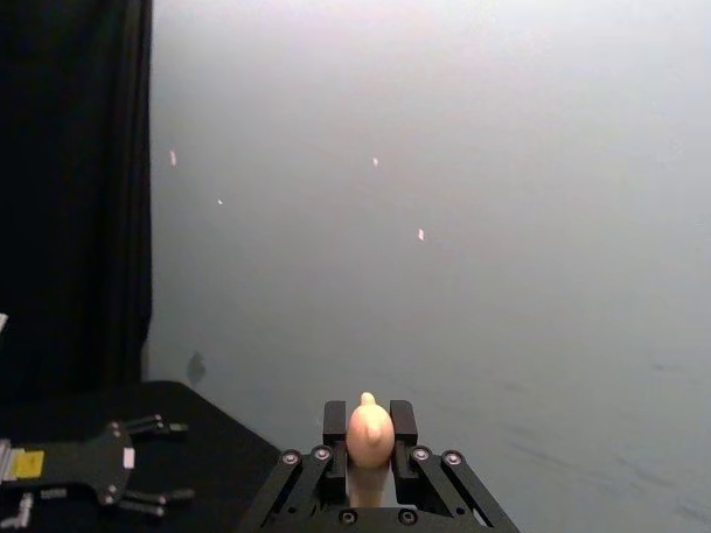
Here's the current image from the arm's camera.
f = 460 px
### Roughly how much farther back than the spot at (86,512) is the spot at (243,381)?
Looks like 258 millimetres.

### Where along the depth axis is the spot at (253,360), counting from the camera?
748 millimetres or so.

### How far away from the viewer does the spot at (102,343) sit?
Its depth is about 953 millimetres.

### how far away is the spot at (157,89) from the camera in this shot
It's about 950 millimetres away.

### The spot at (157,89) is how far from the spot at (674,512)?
Looks like 1055 millimetres.

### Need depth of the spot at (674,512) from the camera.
Roughly 376 millimetres from the viewpoint.

